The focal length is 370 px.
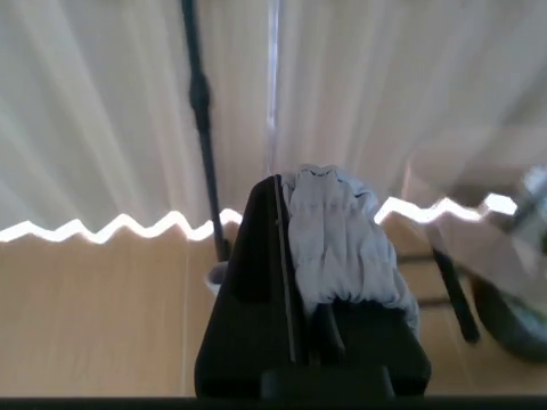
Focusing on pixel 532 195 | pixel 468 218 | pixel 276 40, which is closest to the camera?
pixel 276 40

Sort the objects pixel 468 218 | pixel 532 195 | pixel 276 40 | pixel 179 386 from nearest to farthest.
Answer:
pixel 276 40
pixel 532 195
pixel 179 386
pixel 468 218

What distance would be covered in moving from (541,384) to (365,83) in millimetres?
988

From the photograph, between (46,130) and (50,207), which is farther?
(50,207)

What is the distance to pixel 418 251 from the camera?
1.291 meters

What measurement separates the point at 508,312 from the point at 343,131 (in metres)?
0.668

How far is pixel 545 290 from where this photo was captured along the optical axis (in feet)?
2.658

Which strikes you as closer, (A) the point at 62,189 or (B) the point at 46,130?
(B) the point at 46,130

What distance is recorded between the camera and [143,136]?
95.8 cm

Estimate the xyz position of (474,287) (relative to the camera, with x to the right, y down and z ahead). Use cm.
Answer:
(63.4, 26.2, 120.0)

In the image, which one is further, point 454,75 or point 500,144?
point 500,144

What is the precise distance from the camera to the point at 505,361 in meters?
1.104

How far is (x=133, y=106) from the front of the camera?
2.876 feet

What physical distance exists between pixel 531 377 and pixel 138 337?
3.809ft

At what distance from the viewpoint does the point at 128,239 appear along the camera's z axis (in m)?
1.300

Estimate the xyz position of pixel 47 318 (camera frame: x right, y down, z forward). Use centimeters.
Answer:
(-72.1, 36.0, 114.4)

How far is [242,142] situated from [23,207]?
0.755 metres

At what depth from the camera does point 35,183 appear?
1069 millimetres

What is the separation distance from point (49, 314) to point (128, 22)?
93.8 cm

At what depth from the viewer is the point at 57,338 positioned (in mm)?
1113

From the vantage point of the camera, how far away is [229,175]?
1.158m

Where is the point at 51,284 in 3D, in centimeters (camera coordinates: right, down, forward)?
(-74.0, 26.3, 120.1)

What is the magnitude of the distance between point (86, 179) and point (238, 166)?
0.455 metres
